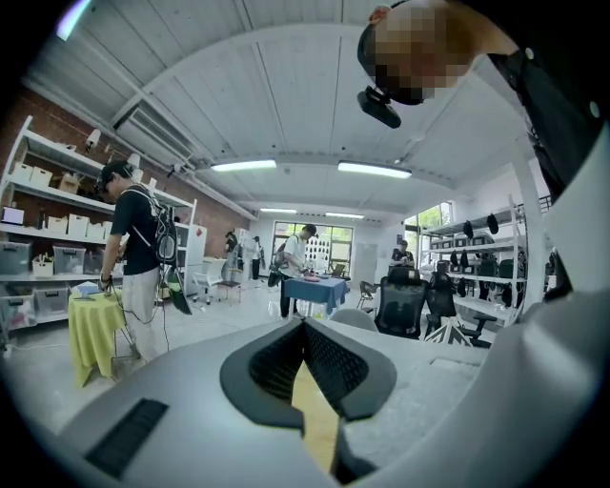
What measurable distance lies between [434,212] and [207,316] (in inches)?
387.32

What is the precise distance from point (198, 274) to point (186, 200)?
199.1 cm

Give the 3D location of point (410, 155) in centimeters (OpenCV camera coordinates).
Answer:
(182.3, -154.9, 195.3)

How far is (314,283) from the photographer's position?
1.820 m

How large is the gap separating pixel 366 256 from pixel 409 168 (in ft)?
12.899

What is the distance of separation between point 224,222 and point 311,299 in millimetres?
4349

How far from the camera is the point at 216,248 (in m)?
4.340

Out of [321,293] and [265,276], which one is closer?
[321,293]

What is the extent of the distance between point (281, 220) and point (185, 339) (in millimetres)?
4947

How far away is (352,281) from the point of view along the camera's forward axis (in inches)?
221.53

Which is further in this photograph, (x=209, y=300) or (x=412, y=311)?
(x=209, y=300)

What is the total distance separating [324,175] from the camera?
10.178 feet

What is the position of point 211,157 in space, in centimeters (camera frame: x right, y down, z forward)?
(-185.8, -169.9, 226.7)

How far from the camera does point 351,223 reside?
571.7cm

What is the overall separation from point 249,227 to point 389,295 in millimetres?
5952

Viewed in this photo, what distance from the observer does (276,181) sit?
3.570 meters

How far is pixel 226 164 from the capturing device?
2.183 metres

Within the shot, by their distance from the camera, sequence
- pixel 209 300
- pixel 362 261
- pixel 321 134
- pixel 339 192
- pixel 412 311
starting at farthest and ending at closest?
1. pixel 362 261
2. pixel 339 192
3. pixel 209 300
4. pixel 321 134
5. pixel 412 311

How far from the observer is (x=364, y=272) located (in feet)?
18.396

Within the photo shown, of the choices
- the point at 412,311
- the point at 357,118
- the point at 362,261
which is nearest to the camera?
the point at 412,311

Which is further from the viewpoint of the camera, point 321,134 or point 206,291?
point 206,291

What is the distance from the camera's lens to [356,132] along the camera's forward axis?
5.788 feet

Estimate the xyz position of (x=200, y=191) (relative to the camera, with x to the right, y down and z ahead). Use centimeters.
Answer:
(-290.6, -147.1, 332.0)
